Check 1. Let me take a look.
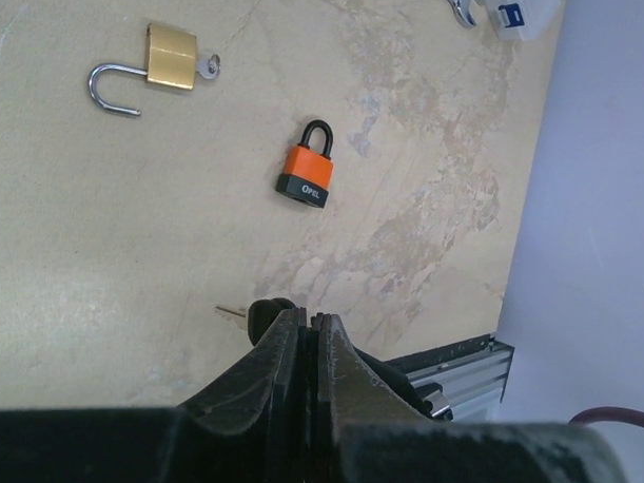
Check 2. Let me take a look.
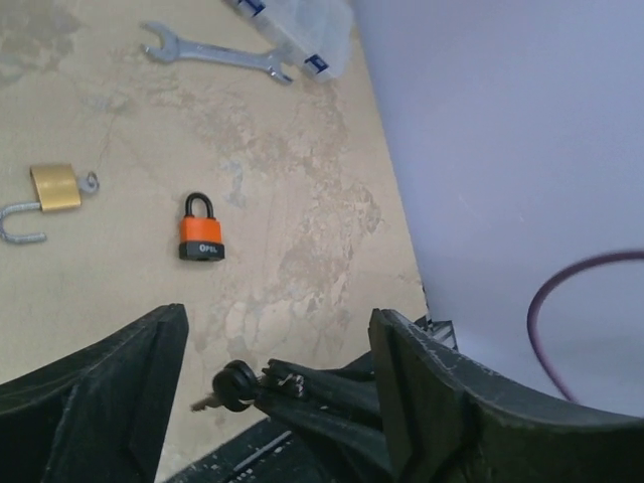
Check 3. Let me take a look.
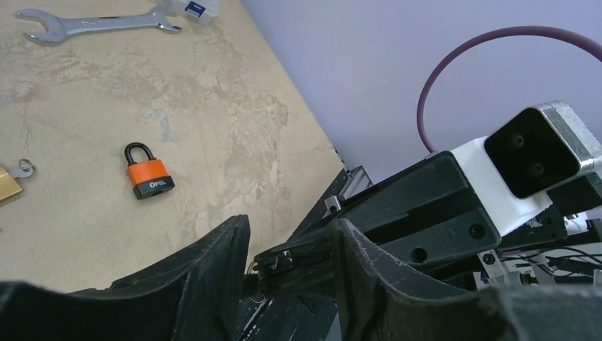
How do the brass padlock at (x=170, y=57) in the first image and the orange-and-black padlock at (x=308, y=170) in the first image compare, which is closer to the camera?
The brass padlock sits closer.

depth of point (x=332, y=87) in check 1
The depth is 407 mm.

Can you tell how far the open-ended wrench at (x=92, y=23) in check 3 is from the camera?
It's roughly 405 mm from the lens.

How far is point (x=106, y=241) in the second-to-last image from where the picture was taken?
Around 383 mm.

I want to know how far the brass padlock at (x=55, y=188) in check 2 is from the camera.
About 346 mm.

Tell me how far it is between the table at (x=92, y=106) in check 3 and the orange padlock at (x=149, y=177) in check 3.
Just about 113 mm.

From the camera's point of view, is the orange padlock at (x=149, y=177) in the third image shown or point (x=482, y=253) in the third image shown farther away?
the orange padlock at (x=149, y=177) in the third image shown

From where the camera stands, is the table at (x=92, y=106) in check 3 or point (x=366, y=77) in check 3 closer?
Closer: the table at (x=92, y=106) in check 3

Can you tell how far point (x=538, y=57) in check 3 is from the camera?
I'd estimate 518 mm.

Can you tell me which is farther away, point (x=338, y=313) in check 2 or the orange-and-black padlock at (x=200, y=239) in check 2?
It would be point (x=338, y=313) in check 2.

